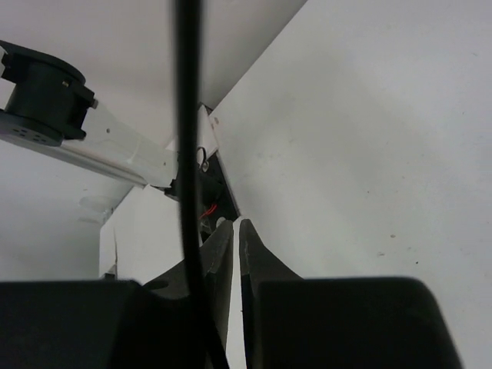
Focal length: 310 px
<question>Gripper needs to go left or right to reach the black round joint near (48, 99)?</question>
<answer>The black round joint near (48, 99)? left.</answer>
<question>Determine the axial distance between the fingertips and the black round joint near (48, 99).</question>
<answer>About 22 cm.</answer>
